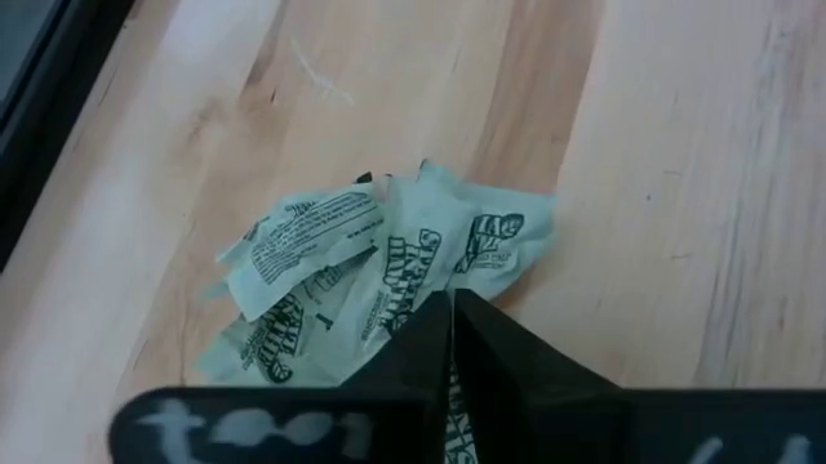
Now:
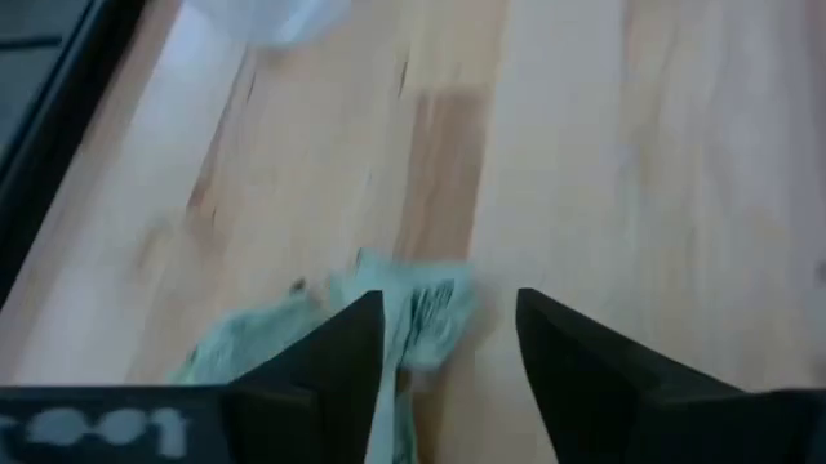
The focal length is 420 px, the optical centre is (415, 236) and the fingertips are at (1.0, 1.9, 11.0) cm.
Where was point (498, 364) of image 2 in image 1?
[561, 303]
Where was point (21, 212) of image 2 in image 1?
[69, 75]
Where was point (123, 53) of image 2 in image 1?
out of view
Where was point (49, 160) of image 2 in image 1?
[98, 23]
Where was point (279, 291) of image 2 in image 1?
[343, 182]
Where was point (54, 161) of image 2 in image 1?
[104, 25]
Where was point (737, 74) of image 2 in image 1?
out of view
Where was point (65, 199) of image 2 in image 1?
[114, 65]
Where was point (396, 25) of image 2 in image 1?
out of view
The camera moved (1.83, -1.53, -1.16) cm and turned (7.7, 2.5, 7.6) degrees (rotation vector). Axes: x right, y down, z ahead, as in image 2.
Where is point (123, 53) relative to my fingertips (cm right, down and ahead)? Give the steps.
Same point in image 1: out of view, so can't triangulate
Depth by eye ≈ 24.6 cm
Right of the camera ≈ -17.4 cm
Down from the camera ≈ -10.9 cm
From the fingertips = (right, down, depth) - fingertips = (-17.4, -10.9, 24.6) - (1.0, 1.9, 11.0) = (-18.4, -12.8, 13.6) cm
Would the fingertips close on that exact spot? no
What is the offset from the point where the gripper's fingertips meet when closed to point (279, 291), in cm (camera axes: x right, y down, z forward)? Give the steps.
Same point in image 1: (343, 182)
Lens distortion: small
Without the rotation = (343, 182) rotated by (-7.7, -2.5, -7.6) degrees = (322, 250)
Shift in x = 322 - 279 = 43 px
Pixels from centre = 322 - 415 = -93 px
Depth = (focal length × move right - pixels from centre × move ahead) / shift = (420 × 1.83 - (-93) × (-1.16)) / 43 = (768.6 - 107.88) / 43 = 660.72 / 43 = 15.4 cm
Right of the camera = (x - centre x) × depth / focal length = (279 - 415) × 15.4 / 420 = -5.0 cm
Down from the camera = (y - centre y) × depth / focal length = (291 - 236) × 15.4 / 420 = 2.0 cm
From the fingertips = (right, down, depth) - fingertips = (-5.0, 2.0, 15.4) - (1.0, 1.9, 11.0) = (-6.0, 0.1, 4.4) cm
Would the fingertips close on that exact spot? no
